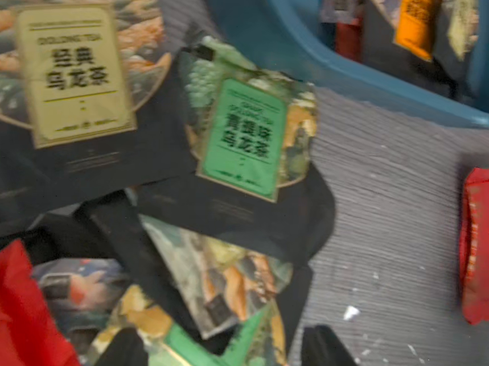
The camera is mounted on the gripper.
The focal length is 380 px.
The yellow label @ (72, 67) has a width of 0.037 m.
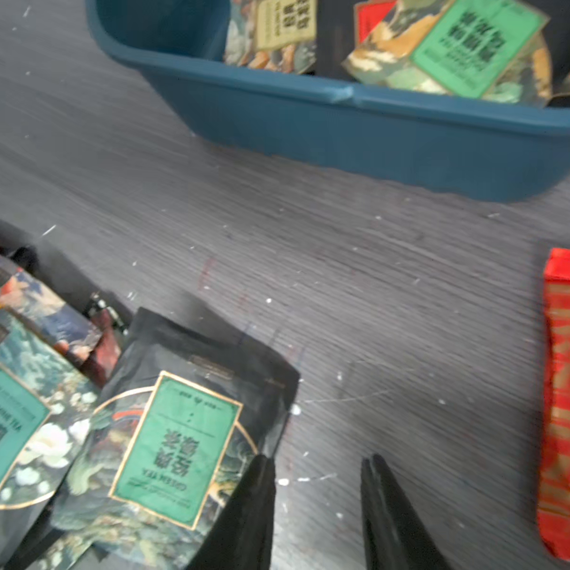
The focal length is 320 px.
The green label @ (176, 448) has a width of 0.036 m.
